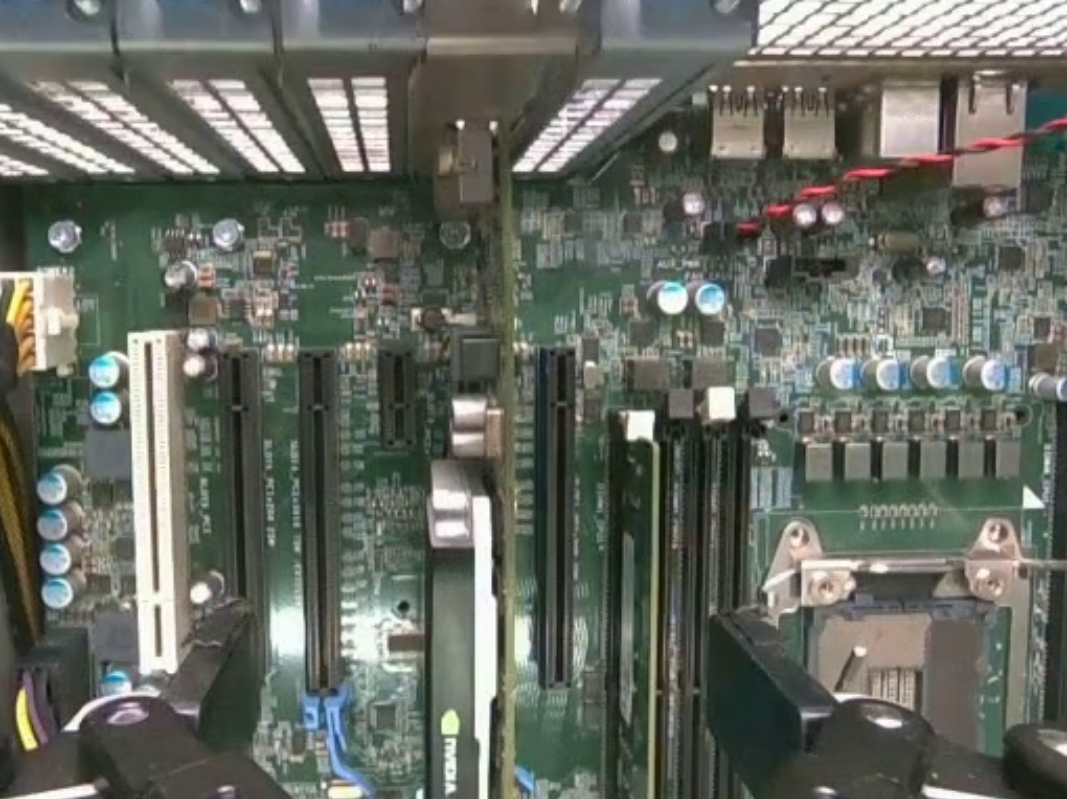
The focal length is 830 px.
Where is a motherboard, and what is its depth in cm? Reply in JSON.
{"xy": [482, 450], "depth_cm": 16.0}
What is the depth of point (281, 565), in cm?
21.8
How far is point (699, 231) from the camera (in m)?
0.22
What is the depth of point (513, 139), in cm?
16.7
